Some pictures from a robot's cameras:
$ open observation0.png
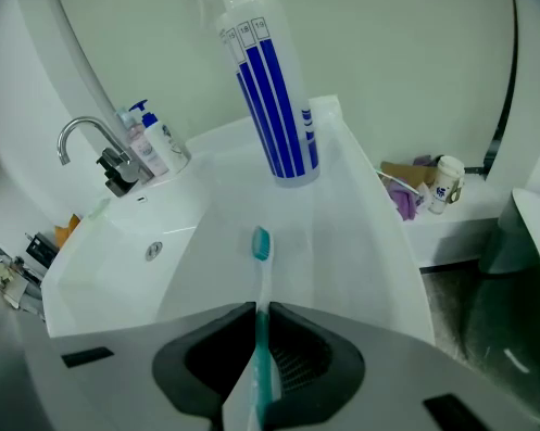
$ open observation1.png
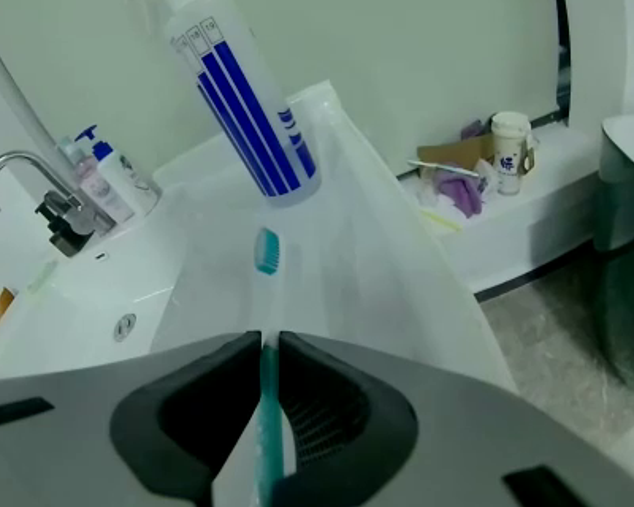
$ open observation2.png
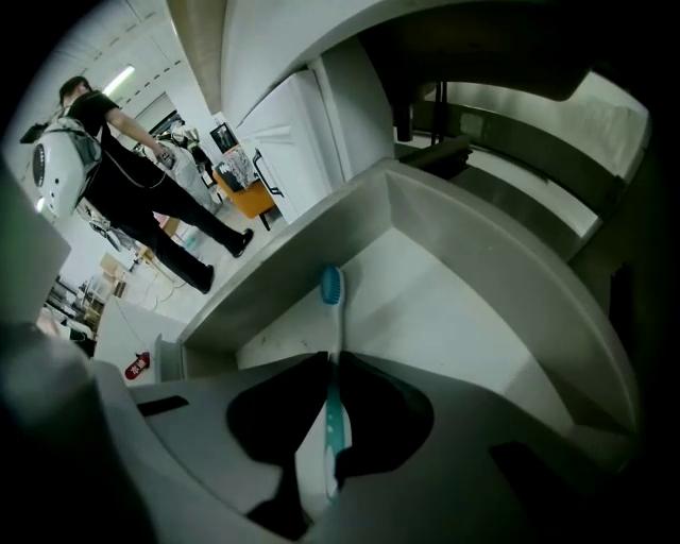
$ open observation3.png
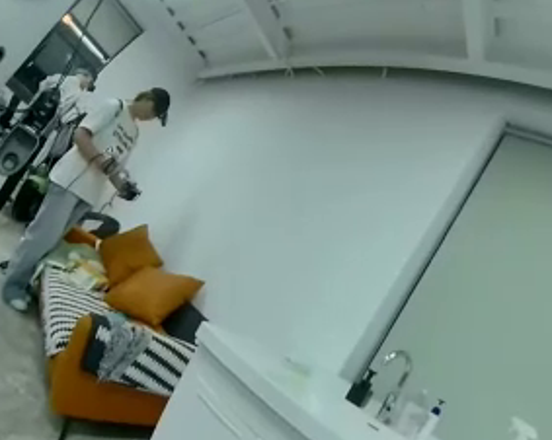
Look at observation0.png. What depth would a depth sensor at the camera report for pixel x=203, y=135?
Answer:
35.3 cm
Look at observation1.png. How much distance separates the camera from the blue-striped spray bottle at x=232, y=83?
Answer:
13.3 cm
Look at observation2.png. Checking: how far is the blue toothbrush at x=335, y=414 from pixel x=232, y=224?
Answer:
180.1 cm
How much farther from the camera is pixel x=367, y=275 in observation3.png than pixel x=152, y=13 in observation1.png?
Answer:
114.3 cm
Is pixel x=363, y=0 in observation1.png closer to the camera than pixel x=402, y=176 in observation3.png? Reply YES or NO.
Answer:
YES
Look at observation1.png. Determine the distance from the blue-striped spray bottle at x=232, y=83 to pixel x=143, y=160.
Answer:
58.4 cm
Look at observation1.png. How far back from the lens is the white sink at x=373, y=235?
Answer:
14.4 cm
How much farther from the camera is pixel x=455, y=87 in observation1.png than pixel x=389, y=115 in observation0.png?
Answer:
7.8 cm
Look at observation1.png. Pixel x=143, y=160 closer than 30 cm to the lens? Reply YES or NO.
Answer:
NO
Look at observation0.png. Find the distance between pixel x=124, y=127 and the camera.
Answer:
28.5 cm
